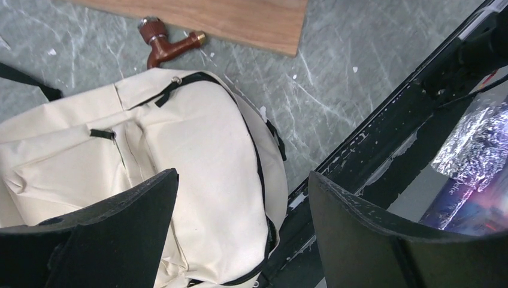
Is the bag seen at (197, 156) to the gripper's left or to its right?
left

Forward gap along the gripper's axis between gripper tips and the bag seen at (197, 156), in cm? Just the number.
12.3

